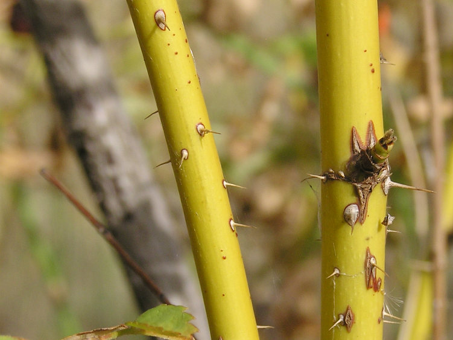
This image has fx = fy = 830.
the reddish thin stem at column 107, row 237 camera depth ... 13cm.
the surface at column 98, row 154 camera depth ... 18cm.
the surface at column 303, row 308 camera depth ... 28cm.
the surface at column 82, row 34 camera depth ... 18cm.
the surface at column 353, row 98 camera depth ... 10cm.
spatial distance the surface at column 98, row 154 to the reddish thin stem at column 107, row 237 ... 5cm.
